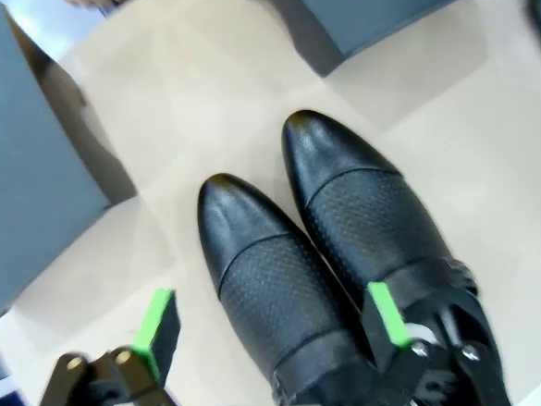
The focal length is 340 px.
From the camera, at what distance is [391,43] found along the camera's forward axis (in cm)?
28.1

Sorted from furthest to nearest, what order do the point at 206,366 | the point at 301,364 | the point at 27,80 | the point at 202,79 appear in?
the point at 202,79 → the point at 206,366 → the point at 27,80 → the point at 301,364

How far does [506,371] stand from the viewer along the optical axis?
0.789 feet

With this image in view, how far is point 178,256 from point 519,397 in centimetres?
37.6

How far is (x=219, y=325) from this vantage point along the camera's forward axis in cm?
27.1

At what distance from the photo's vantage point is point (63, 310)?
285 millimetres

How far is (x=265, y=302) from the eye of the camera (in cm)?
21.0

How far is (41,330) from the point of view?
0.286 meters

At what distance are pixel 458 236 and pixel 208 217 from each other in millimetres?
210

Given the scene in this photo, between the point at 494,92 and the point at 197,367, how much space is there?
385mm

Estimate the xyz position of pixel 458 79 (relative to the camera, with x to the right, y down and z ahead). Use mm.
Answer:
(180, -119, 272)

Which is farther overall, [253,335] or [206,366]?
[206,366]

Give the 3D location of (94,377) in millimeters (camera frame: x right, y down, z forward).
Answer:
(-55, 54, 84)

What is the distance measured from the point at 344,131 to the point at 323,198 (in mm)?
57

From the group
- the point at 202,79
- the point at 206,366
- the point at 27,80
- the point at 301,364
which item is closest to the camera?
the point at 301,364

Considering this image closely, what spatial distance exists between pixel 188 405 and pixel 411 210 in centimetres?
25.8

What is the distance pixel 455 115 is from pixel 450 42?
82 mm

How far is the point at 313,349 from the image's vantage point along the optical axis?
0.181 m

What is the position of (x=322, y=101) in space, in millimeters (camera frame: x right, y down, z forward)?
(45, -89, 281)

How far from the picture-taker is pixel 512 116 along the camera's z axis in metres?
0.263

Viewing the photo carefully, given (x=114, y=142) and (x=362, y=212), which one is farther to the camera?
(x=114, y=142)

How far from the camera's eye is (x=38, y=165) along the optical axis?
0.715ft
